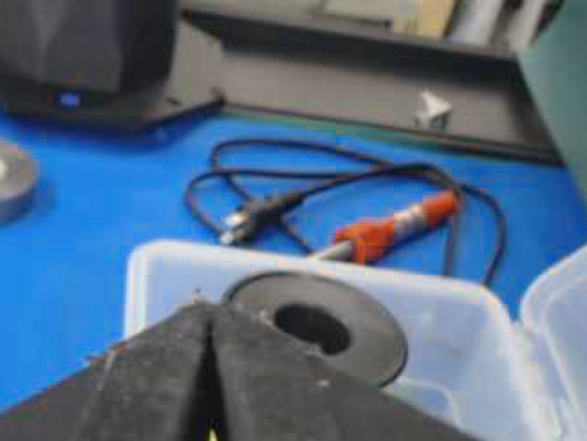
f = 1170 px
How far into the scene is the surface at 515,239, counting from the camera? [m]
The depth is 0.747m.
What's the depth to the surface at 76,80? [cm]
Its depth is about 74.0cm.
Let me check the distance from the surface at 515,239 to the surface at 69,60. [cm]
About 30.0cm apart.
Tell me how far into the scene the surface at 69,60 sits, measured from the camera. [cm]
Close to 73.2cm.
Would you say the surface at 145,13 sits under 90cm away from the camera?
Yes
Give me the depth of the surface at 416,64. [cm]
The surface at 416,64 sits about 93.4cm away.
